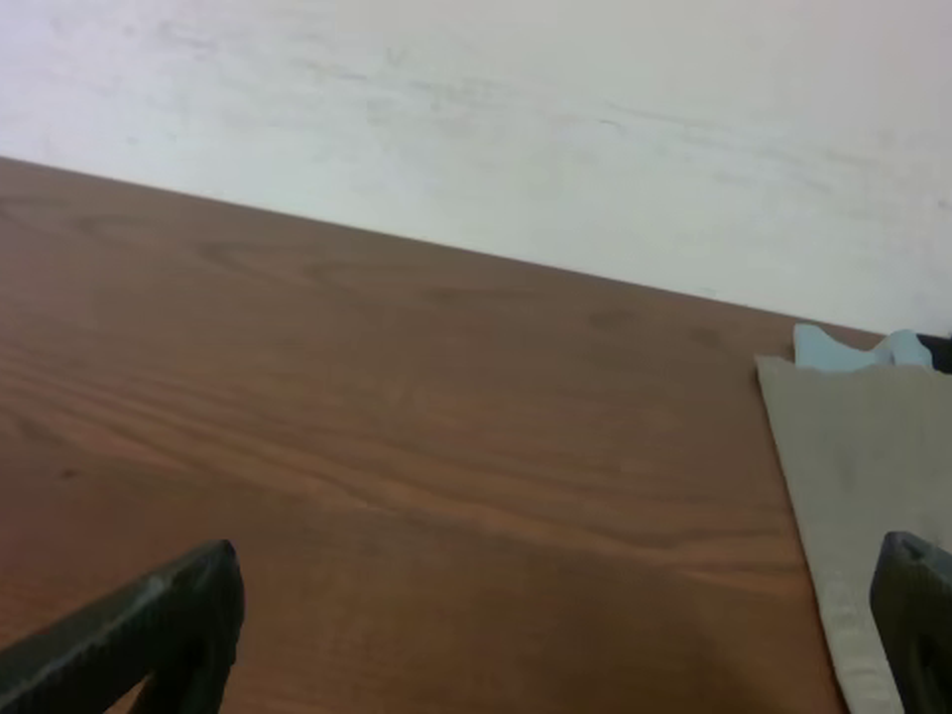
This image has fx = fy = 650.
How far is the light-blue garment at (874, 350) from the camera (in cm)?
51.7
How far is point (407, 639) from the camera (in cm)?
26.5
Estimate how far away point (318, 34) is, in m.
0.548
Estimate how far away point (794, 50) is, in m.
0.510
